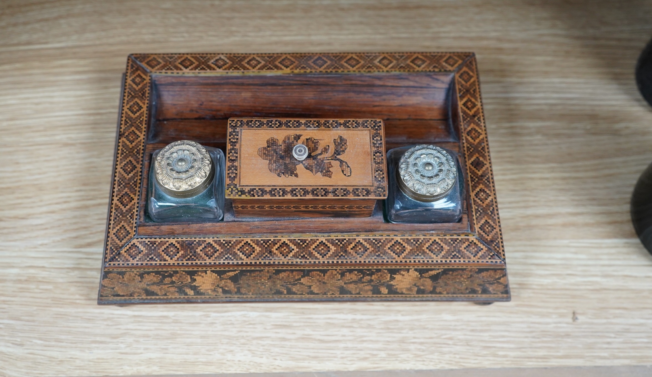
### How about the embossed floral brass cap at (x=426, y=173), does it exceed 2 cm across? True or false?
true

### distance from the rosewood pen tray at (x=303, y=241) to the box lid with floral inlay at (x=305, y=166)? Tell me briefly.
The distance is about 5.1 cm.

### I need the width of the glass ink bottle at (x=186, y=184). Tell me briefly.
That'd be about 5.1 cm.

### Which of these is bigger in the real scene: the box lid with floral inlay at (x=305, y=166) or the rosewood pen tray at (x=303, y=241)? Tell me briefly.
The rosewood pen tray is the larger one.

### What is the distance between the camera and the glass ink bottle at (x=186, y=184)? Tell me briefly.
Maybe 52.7 cm.

